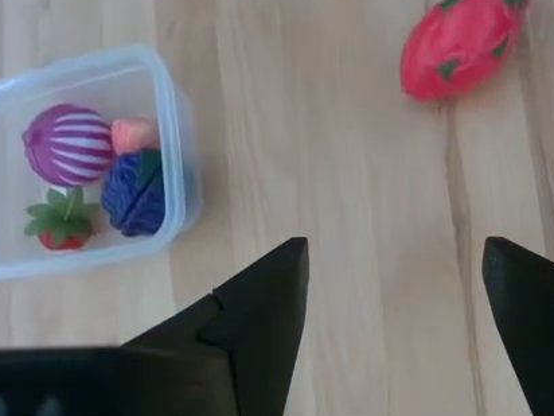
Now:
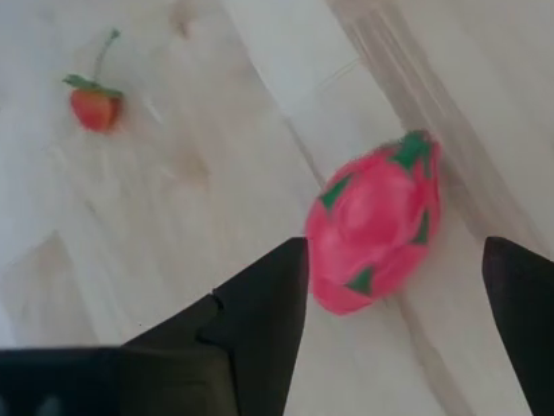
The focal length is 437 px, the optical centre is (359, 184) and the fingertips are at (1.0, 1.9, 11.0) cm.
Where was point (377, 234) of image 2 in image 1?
[469, 36]
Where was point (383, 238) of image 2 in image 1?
[472, 42]
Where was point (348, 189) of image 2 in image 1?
[461, 0]
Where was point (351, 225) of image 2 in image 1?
[454, 25]
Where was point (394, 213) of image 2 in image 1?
[486, 28]
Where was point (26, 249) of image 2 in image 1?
out of view
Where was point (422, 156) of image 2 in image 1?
[517, 1]
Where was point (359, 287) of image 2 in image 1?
[443, 74]
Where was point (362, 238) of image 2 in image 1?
[458, 36]
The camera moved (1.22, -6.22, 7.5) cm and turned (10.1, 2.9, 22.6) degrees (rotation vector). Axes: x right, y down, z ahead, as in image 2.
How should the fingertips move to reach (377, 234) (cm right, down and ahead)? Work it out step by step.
Same point in image 1: (469, 36)
Lens distortion: small
Corrected for the turn = (469, 36) rotated by (-10.1, -2.9, -22.6) degrees = (395, 92)
Parallax in y = 92 − 234 = -142 px
Pixels from centre = 92 − 184 = -92 px
Depth = (focal length × move down − pixels from centre × move ahead) / parallax = (437 × (-6.22) − (-92) × 7.5) / (-142) = (-2718.14 − (-690)) / (-142) = -2028.14 / (-142) = 14.3 cm
Right of the camera = (x − centre x) × depth / focal length = (377 − 359) × 14.3 / 437 = 0.6 cm
Down from the camera = (y − centre y) × depth / focal length = (234 − 184) × 14.3 / 437 = 1.6 cm
Offset = (right, down, depth) − fingertips = (0.6, 1.6, 14.3) − (1.0, 1.9, 11.0) = (-0.4, -0.3, 3.3) cm
Is that point where the fingertips would close? no
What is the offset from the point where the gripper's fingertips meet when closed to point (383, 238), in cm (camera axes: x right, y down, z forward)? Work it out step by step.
Same point in image 1: (472, 42)
Lens distortion: small
Corrected for the turn = (472, 42) rotated by (-10.1, -2.9, -22.6) degrees = (400, 96)
Parallax in y = 96 − 238 = -142 px
Pixels from centre = 96 − 184 = -88 px
Depth = (focal length × move down − pixels from centre × move ahead) / parallax = (437 × (-6.22) − (-88) × 7.5) / (-142) = (-2718.14 − (-660)) / (-142) = -2058.14 / (-142) = 14.5 cm
Right of the camera = (x − centre x) × depth / focal length = (383 − 359) × 14.5 / 437 = 0.8 cm
Down from the camera = (y − centre y) × depth / focal length = (238 − 184) × 14.5 / 437 = 1.8 cm
Offset = (right, down, depth) − fingertips = (0.8, 1.8, 14.5) − (1.0, 1.9, 11.0) = (-0.2, -0.1, 3.5) cm
Is that point where the fingertips would close? no
